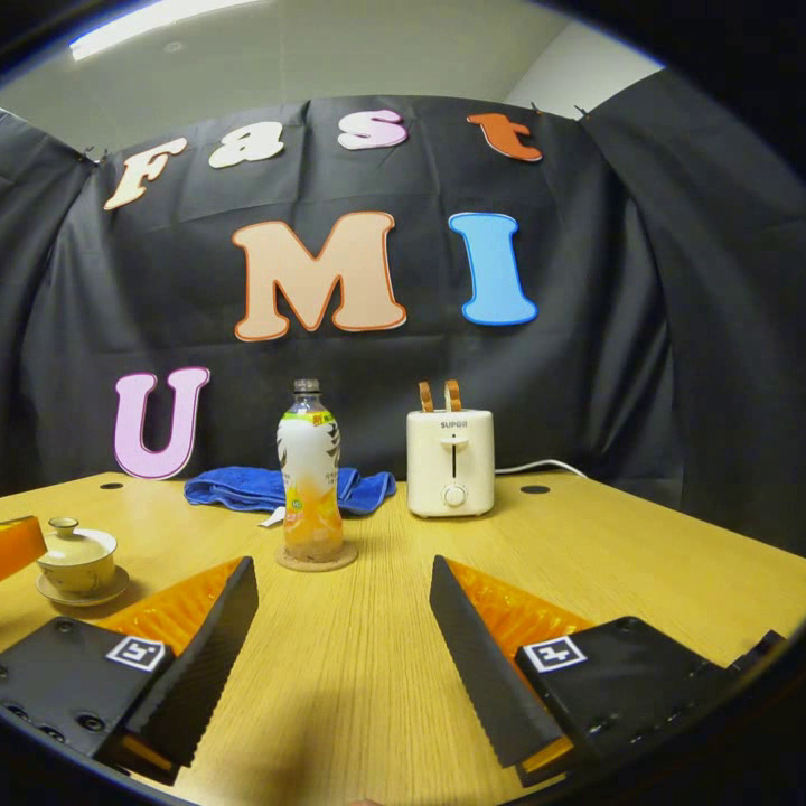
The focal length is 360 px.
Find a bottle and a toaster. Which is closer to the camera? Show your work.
Bottle: pixel (308, 476), depth ≈ 34.4 cm
Toaster: pixel (451, 464), depth ≈ 46.2 cm
Compare the depths: 34.4 < 46.2
Answer: bottle
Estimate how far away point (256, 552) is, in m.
0.39
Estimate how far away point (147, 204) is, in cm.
78.2
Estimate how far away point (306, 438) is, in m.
0.34
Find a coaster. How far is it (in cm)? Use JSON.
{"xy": [317, 558], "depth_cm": 35.3}
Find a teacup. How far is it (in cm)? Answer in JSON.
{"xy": [78, 554], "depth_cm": 20.6}
